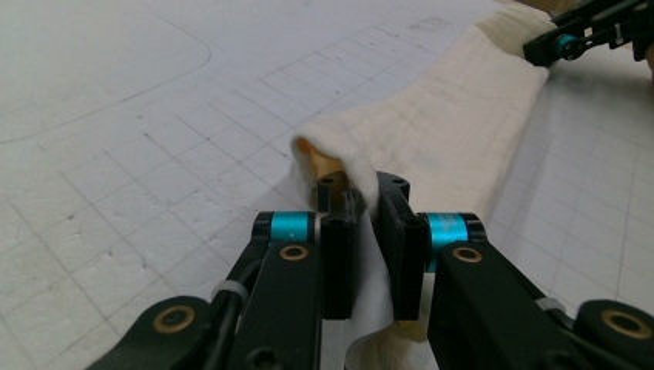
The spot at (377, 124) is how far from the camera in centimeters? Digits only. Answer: 19.3
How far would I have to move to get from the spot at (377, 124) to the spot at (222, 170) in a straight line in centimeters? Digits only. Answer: 9.0
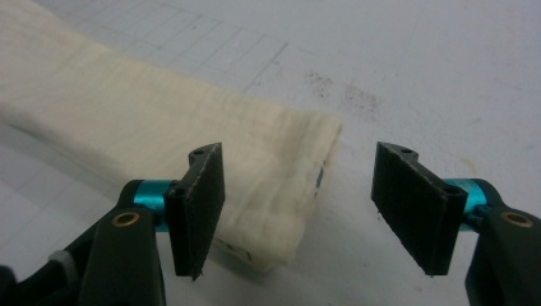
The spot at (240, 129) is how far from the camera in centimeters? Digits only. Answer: 14.4
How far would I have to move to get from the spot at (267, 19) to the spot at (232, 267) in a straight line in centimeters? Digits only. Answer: 18.4
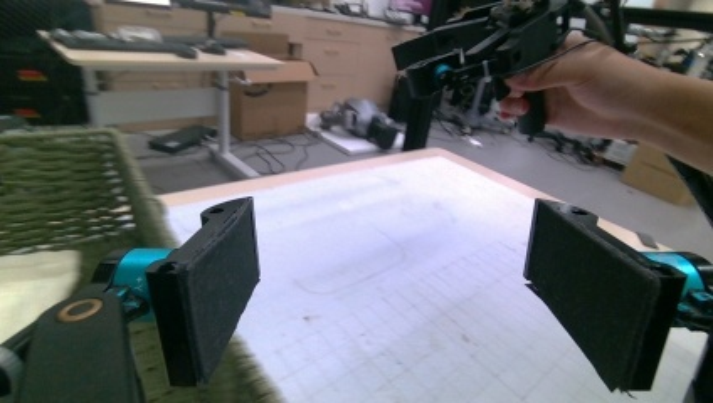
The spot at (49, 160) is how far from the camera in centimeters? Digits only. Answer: 32.0
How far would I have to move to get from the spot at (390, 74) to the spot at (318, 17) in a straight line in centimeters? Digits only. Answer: 96.9
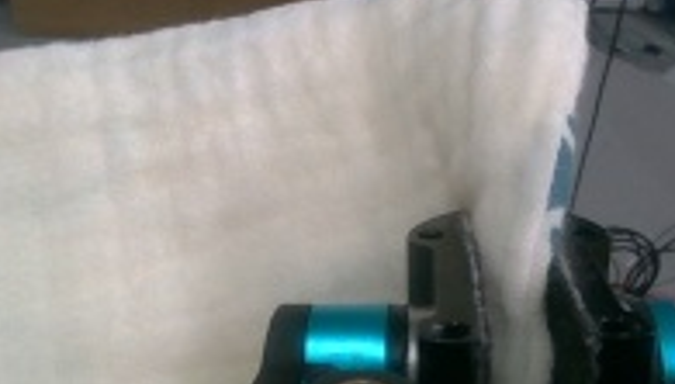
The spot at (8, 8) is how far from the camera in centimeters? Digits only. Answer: 177.9
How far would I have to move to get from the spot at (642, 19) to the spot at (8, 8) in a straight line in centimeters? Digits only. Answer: 187.4
